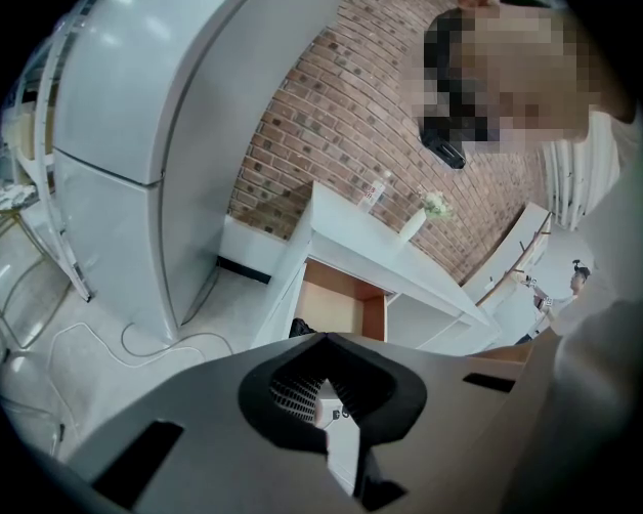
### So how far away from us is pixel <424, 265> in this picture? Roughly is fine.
0.58 meters

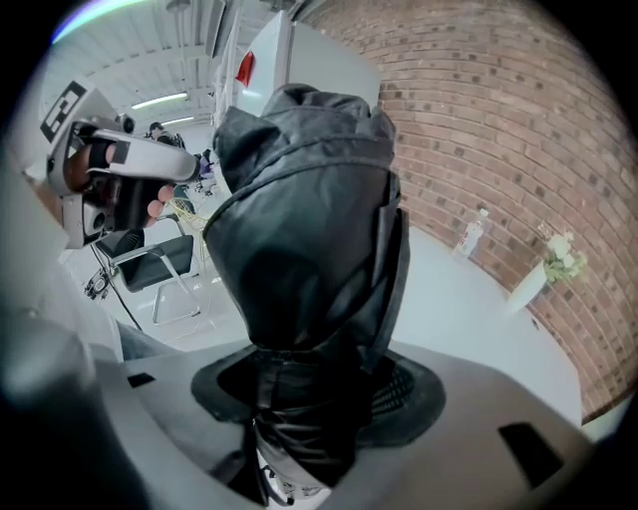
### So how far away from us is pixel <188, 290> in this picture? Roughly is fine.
0.81 meters

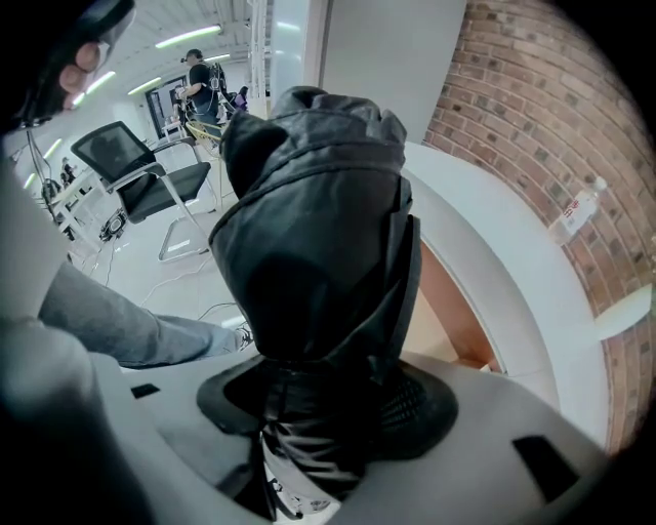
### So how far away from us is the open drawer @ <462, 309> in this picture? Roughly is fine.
0.17 meters

